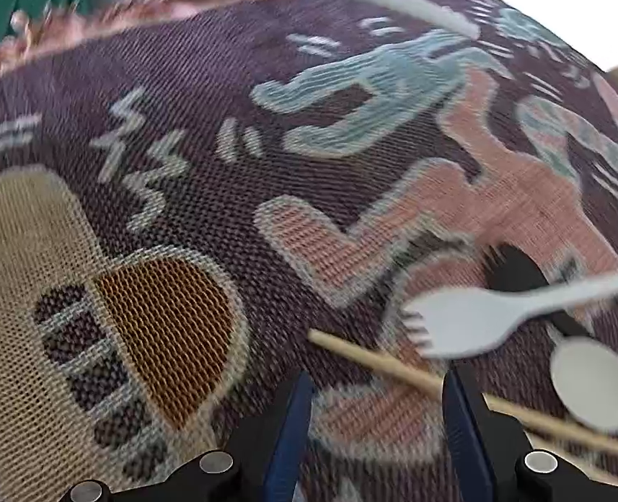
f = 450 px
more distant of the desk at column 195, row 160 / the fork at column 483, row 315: The desk
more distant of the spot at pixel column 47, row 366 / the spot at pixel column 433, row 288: The spot at pixel column 433, row 288
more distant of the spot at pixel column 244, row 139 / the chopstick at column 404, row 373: The spot at pixel column 244, row 139
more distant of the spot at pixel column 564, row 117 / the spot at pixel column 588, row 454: The spot at pixel column 564, row 117
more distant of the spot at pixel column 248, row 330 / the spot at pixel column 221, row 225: The spot at pixel column 221, row 225
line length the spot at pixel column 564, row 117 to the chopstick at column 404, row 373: 26.1 cm
